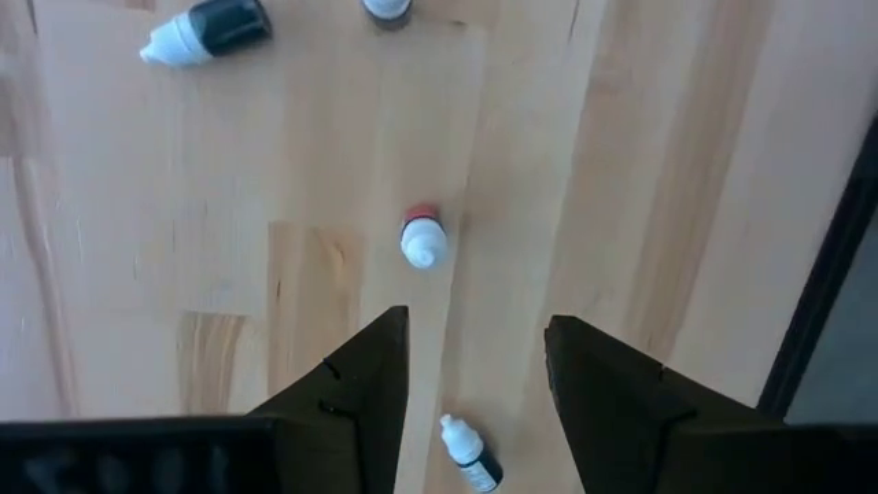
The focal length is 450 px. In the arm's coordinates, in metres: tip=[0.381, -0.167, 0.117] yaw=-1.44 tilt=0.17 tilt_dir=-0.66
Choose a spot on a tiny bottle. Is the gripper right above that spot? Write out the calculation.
Tiny bottle: pixel (425, 240)
Spot straight below the gripper: (449, 262)
Gap right in the image: about -0.009 m
Gap up in the image: about 0.009 m
Image right, in the arm's axes = (cos(yaw), sin(yaw)) = (cos(-1.44), sin(-1.44)) = (0.130, -0.991)
Image up, in the arm's axes = (-sin(yaw), cos(yaw)) = (0.991, 0.130)
Move = gap right * image right + gap up * image up = -0.009 * (0.130, -0.991) + 0.009 * (0.991, 0.130) = (0.008, 0.010) m
Target = tip + move = (0.381, -0.167) + (0.008, 0.010) = (0.389, -0.157) m
Distance to move = sqrt(0.008^2 + 0.010^2) = 0.013 m
Lined up (within 0.02 m)? 0.013 < 0.02, so yes
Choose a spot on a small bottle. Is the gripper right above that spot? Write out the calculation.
Small bottle: pixel (473, 459)
Spot straight below the gripper: (449, 262)
Gap right in the image: about 0.016 m
Gap up in the image: about -0.113 m
Image right, in the arm's axes = (cos(yaw), sin(yaw)) = (cos(-1.44), sin(-1.44)) = (0.130, -0.991)
Image up, in the arm's axes = (-sin(yaw), cos(yaw)) = (0.991, 0.130)
Move = gap right * image right + gap up * image up = 0.016 * (0.130, -0.991) + (-0.113) * (0.991, 0.130) = (-0.110, -0.031) m
Target = tip + move = (0.381, -0.167) + (-0.110, -0.031) = (0.271, -0.198) m
Distance to move = sqrt((-0.110)^2 + (-0.031)^2) = 0.114 m
Lined up (within 0.02 m)? 0.114 >= 0.02, so no
